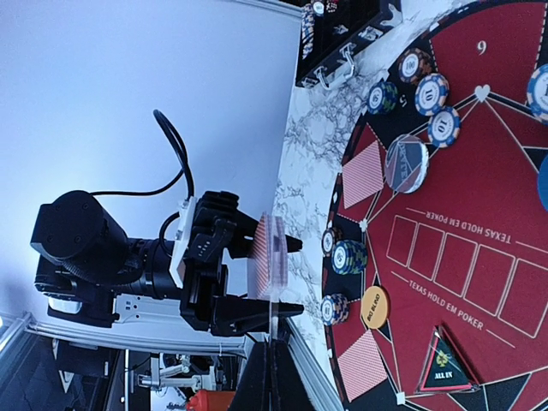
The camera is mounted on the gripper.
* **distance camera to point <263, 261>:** 228 millimetres
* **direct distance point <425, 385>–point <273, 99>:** 694 millimetres
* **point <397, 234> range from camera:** 286 millimetres
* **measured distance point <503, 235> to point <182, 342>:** 865 millimetres
